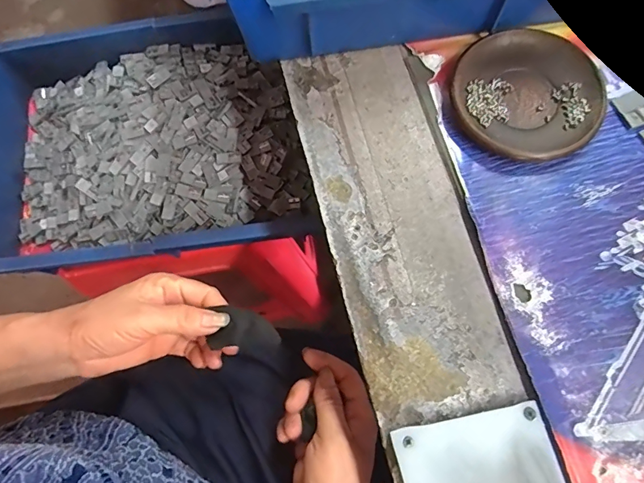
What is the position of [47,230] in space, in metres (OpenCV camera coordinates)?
(-0.335, -0.013, 0.514)

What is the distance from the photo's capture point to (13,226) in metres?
0.524

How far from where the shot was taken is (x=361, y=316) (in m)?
0.296

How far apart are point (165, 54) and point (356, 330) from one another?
44.1cm

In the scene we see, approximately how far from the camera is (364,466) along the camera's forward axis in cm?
32.1

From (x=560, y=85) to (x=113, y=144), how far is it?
45.9 cm

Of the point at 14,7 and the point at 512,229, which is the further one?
the point at 14,7

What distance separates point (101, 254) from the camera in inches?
16.92

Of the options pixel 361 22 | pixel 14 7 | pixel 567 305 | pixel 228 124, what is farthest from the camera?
pixel 14 7

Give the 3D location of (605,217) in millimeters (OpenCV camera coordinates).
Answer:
(208, -18, 308)

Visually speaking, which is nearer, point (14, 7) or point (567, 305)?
point (567, 305)

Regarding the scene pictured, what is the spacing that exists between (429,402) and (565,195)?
0.183 m

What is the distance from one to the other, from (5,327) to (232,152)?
27.4 centimetres

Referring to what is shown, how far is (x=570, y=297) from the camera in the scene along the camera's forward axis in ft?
0.952

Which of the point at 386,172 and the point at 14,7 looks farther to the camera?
the point at 14,7

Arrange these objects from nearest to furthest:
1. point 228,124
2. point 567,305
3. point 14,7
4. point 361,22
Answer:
point 567,305, point 361,22, point 228,124, point 14,7

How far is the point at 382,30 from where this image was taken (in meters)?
0.338

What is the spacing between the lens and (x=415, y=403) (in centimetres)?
27.8

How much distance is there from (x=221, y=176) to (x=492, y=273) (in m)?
0.308

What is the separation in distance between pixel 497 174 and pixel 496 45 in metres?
0.108

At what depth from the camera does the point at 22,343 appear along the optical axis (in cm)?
28.9

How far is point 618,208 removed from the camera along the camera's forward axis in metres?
0.310

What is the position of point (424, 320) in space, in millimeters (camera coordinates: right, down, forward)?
(72, 55, 293)
